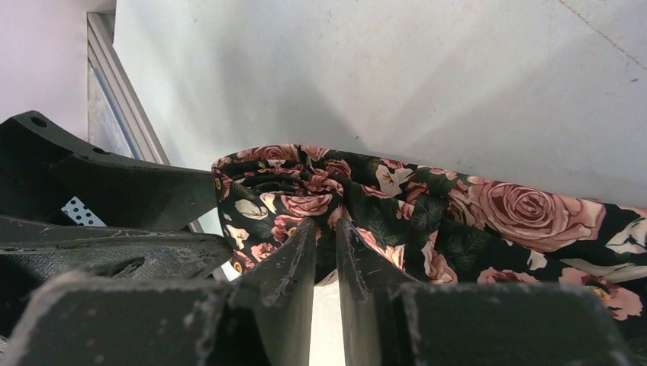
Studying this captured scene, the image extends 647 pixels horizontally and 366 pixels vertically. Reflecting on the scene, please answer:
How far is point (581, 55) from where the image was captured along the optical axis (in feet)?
0.301

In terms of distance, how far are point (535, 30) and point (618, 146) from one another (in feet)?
0.134

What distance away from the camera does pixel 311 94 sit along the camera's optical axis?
16.9 cm

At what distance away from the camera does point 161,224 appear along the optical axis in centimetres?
20.3

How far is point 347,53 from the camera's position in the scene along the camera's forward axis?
5.78 inches

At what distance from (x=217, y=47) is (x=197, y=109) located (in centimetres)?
5.9

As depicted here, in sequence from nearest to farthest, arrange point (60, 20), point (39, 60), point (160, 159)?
1. point (160, 159)
2. point (60, 20)
3. point (39, 60)

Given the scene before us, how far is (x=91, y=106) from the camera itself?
1.601 ft

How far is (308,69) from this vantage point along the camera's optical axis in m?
0.166

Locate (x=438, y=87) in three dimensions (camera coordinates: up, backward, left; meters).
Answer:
(0.036, -0.122, -0.042)

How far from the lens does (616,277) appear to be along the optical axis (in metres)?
0.092

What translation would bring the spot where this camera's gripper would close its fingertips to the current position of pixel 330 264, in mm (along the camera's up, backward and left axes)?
(-19, -1, -3)

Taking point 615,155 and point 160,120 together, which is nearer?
point 615,155

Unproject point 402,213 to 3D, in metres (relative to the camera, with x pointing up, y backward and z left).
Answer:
(-0.012, -0.134, -0.031)

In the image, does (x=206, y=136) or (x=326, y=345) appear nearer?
(x=326, y=345)

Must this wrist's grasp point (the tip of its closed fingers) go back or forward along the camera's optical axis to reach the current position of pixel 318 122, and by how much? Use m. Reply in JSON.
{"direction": "forward", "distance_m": 0.021}

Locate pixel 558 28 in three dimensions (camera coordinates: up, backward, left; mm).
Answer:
(45, -94, -67)

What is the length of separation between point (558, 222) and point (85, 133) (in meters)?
0.676

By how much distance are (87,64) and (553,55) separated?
553 mm

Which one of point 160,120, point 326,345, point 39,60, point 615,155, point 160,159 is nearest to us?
point 615,155

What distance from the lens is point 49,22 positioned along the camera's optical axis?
0.384 meters

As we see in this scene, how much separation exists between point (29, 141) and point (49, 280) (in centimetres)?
9.0

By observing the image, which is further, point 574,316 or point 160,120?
point 160,120

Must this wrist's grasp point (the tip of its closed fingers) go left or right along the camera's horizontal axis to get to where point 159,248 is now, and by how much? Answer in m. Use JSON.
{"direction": "left", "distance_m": 0.067}

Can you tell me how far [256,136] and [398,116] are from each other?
10.7 centimetres

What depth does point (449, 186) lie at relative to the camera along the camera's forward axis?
121mm

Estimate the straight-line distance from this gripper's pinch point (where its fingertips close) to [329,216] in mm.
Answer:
5
